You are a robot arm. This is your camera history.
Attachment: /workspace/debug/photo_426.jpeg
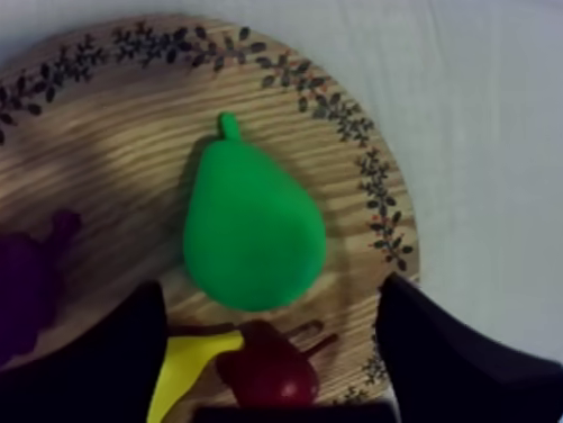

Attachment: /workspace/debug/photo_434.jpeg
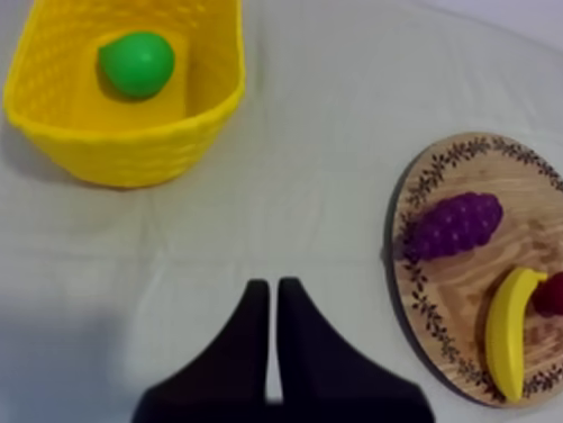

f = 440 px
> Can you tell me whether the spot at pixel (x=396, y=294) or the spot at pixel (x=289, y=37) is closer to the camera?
The spot at pixel (x=396, y=294) is closer.
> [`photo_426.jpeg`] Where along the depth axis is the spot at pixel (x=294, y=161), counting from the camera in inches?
It's roughly 10.1 inches from the lens.
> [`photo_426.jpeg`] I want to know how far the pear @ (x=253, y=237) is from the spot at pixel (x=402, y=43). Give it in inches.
Roughly 7.2 inches in a straight line.
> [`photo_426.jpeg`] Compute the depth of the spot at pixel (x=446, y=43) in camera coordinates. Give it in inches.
It's roughly 11.6 inches from the lens.
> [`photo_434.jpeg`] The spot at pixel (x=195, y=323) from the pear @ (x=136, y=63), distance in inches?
My estimate is 9.7 inches.
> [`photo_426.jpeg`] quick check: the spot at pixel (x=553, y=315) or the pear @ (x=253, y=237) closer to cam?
That's the pear @ (x=253, y=237).
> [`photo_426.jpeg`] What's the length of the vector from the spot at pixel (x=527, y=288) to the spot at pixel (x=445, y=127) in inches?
Estimated: 7.2 inches.
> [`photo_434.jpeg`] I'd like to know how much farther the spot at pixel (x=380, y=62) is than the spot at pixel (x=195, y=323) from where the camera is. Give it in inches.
About 6.3 inches further away.
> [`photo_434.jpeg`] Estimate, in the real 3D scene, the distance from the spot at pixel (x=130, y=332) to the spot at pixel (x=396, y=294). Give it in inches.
Looks like 10.0 inches.
